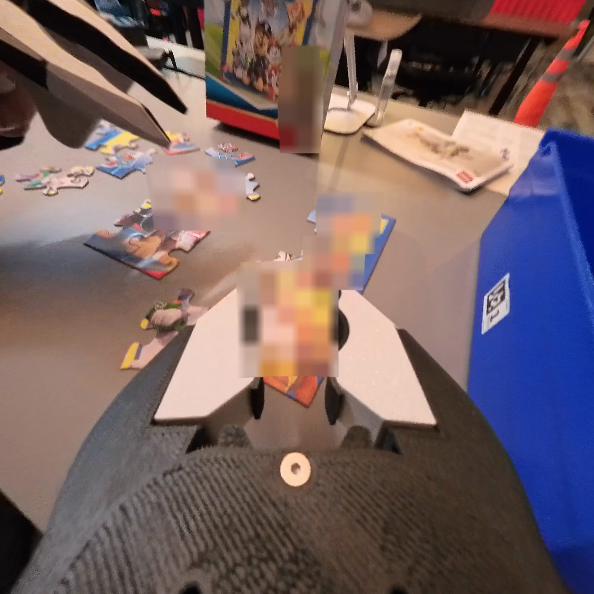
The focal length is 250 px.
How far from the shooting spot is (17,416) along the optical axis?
0.490 ft

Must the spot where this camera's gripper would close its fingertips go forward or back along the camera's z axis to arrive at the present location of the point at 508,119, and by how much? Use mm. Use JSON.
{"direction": "forward", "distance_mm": 1392}

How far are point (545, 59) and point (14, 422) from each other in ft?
13.886

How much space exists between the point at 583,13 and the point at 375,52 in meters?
4.777

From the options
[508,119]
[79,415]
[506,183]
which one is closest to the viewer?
[79,415]

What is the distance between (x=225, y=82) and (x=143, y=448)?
1.490 ft

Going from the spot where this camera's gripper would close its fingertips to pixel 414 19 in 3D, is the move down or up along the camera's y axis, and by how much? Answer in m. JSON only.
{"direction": "up", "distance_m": 0.311}

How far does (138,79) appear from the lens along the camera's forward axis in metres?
0.188

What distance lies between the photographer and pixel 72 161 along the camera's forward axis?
31.4cm

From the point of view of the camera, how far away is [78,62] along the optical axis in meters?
0.146

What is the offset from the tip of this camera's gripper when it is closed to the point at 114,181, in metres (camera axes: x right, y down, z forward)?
(-0.216, -0.123, 0.143)

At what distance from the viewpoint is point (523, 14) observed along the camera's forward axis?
40.97 inches

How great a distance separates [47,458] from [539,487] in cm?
23.4

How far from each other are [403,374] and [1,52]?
0.792 feet

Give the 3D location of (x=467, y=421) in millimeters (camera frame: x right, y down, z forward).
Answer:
(43, 31, 63)

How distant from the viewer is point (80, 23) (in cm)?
16.4

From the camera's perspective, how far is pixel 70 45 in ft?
0.562

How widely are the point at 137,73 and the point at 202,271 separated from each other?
0.500ft

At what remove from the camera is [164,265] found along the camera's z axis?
0.740 ft

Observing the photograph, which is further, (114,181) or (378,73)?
(378,73)

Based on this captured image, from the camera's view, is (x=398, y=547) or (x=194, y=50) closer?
(x=398, y=547)

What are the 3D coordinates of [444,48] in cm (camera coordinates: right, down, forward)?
(75.6, -127.8, 128.0)

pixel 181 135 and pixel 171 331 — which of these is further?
pixel 181 135

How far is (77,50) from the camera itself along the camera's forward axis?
0.174m

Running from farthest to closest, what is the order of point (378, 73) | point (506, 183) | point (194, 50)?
point (378, 73)
point (194, 50)
point (506, 183)

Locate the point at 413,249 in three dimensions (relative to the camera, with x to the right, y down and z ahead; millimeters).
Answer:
(122, -50, 262)

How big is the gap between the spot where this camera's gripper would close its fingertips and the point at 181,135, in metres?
0.363
